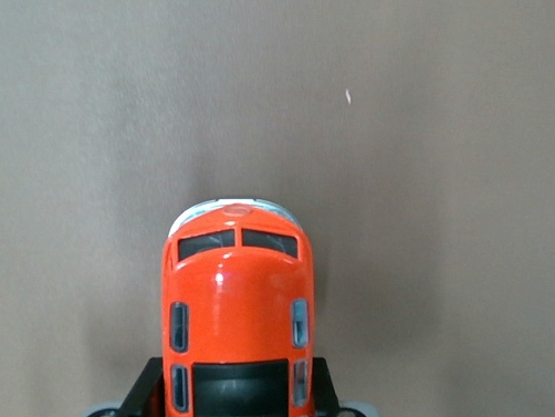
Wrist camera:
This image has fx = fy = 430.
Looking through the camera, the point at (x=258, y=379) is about 0.120 m away.
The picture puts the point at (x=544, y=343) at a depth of 0.186 m.
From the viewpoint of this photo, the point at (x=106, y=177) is 0.159 m away.
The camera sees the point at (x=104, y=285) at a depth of 0.161 m.
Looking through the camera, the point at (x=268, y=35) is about 0.163 m away.
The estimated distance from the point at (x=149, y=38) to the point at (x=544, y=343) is 0.205 m.
